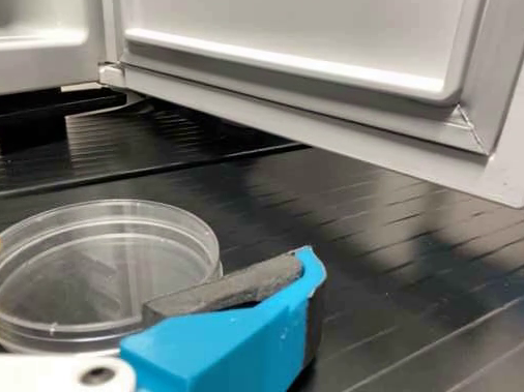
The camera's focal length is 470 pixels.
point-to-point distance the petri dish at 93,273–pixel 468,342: 15.7cm
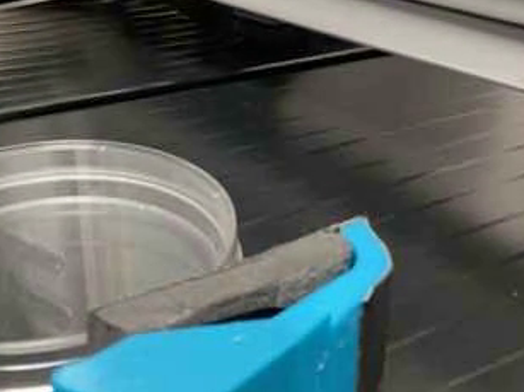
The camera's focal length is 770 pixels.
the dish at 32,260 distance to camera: 20.9cm
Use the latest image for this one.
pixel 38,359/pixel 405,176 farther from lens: Pixel 405,176
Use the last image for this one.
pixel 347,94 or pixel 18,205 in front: Pixel 18,205
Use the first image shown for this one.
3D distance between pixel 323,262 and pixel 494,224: 11.7cm
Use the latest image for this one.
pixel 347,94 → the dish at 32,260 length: 17.2cm
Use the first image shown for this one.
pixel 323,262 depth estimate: 23.0cm
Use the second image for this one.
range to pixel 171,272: 20.5cm
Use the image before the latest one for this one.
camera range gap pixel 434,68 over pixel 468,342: 2.9cm
